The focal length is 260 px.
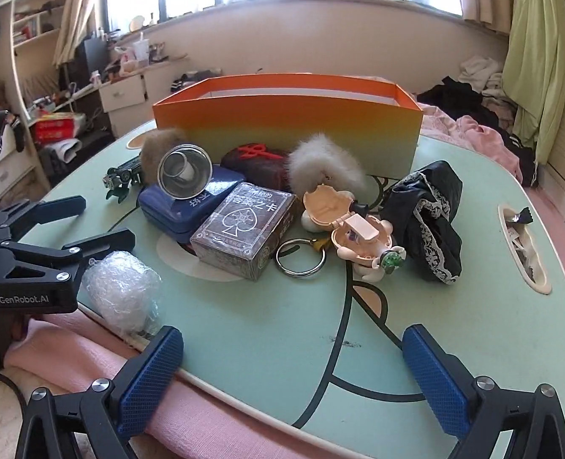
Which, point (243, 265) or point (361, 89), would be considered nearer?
point (243, 265)

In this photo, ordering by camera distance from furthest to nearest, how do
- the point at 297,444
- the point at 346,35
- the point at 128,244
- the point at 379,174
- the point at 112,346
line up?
the point at 346,35
the point at 379,174
the point at 128,244
the point at 112,346
the point at 297,444

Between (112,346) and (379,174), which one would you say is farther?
(379,174)

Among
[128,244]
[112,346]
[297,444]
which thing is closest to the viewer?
[297,444]

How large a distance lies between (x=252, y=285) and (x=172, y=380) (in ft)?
0.22

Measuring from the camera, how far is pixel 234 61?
1.28m

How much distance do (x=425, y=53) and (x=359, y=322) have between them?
1477 mm

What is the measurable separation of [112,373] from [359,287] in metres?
0.13

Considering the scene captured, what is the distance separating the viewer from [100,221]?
0.627ft

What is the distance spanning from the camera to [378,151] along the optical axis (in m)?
0.20

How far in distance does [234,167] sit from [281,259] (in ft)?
0.30

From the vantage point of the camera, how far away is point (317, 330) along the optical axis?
114 mm

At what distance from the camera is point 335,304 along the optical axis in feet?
0.41

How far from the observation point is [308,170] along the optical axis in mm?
159

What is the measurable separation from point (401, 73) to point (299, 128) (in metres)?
1.33

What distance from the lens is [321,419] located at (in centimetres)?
8.2

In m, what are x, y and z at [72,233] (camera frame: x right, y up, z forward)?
(-0.196, 0.001, 0.182)

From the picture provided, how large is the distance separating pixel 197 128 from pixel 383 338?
0.742 ft

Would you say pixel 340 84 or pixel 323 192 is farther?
pixel 340 84

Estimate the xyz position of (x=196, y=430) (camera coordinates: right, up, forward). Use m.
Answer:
(-0.032, -0.071, 0.067)

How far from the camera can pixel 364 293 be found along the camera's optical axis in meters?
0.13

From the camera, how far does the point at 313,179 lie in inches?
6.34

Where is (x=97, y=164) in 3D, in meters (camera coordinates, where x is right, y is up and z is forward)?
(-0.262, 0.096, 0.289)
